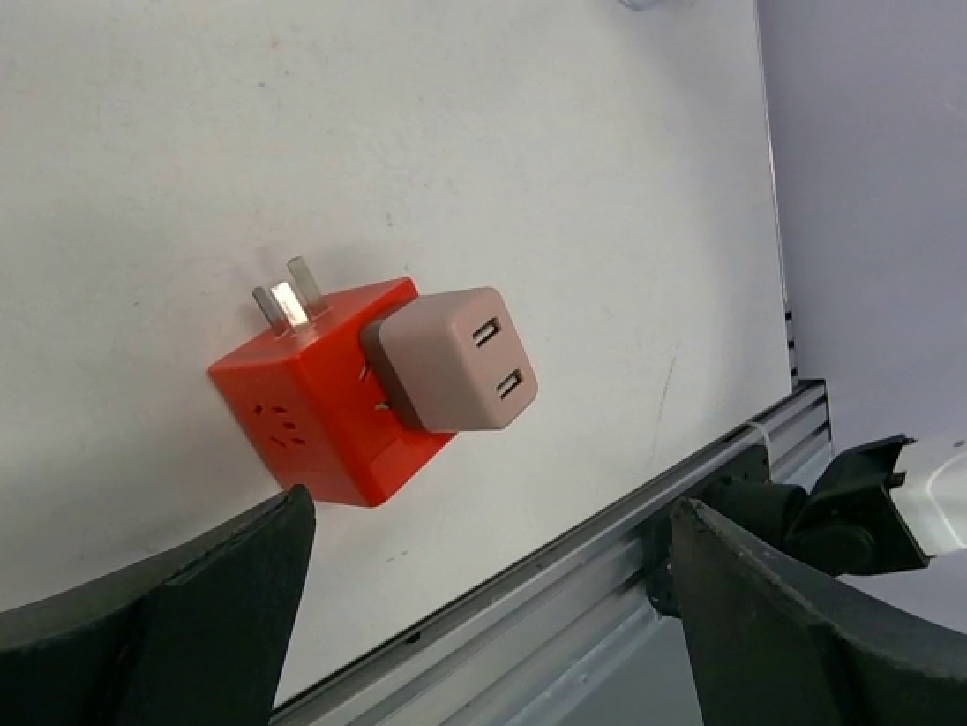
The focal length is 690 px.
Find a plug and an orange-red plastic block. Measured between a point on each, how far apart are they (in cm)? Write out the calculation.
Plug: pixel (447, 357), depth ≈ 20.2 cm
Orange-red plastic block: pixel (302, 393), depth ≈ 21.3 cm
Offset across the image ≈ 4.7 cm
Depth offset = 21.3 − 20.2 = 1.1 cm
Total distance = √(offset across the image² + depth offset²) = √(4.7² + 1.1²) = 4.8 cm
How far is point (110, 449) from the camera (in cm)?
22.3
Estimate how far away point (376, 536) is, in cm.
30.3
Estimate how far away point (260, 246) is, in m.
0.261
